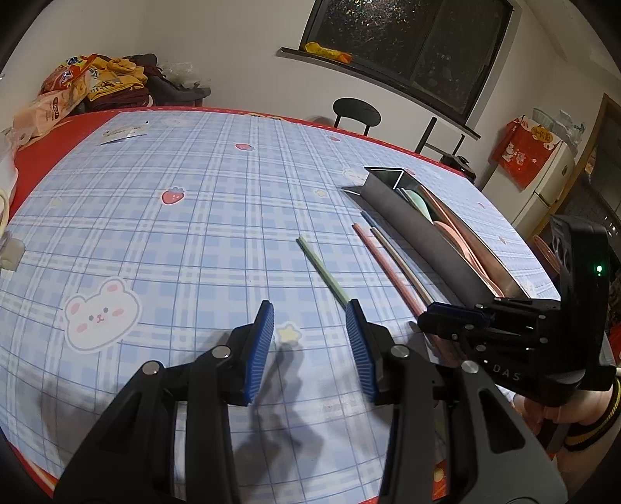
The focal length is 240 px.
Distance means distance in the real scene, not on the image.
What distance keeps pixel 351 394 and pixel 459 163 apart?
1.54m

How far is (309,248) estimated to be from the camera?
0.700 feet

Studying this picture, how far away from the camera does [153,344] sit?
11.6 cm

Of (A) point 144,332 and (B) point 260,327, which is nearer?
(B) point 260,327

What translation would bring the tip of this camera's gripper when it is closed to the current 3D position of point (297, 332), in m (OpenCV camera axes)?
(-0.009, 0.022, 0.025)

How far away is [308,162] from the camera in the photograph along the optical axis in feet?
1.14

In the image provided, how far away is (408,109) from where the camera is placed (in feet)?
4.02

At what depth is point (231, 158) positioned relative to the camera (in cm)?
29.4

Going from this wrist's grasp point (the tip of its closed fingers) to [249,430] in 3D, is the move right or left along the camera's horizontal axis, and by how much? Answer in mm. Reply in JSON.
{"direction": "left", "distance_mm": 33}

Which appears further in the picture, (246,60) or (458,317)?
(246,60)

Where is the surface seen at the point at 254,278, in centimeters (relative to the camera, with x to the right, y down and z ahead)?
(-4.2, 2.3, 17.6)

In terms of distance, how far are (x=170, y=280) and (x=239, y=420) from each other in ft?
0.35

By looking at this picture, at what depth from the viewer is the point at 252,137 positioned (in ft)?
1.20

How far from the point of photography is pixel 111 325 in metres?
0.11

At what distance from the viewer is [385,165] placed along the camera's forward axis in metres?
0.45

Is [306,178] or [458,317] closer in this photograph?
[458,317]

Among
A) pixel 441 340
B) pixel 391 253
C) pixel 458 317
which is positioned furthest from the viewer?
pixel 391 253

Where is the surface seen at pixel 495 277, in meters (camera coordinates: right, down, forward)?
(0.251, 0.038, 0.250)

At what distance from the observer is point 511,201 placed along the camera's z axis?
1368mm

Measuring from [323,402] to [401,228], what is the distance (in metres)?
0.22

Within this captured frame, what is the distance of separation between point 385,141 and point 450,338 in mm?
1483

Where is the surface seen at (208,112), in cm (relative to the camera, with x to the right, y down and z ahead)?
(-21.9, -29.2, 41.8)

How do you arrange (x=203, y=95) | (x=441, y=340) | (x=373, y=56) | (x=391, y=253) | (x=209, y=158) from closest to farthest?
(x=441, y=340) → (x=391, y=253) → (x=209, y=158) → (x=203, y=95) → (x=373, y=56)

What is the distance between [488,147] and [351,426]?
228.7 centimetres

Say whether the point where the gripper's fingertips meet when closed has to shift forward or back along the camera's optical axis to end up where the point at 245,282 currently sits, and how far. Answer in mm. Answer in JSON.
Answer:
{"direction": "forward", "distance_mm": 40}

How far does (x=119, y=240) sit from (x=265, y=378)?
16.2 cm

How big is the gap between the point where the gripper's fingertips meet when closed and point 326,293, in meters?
0.06
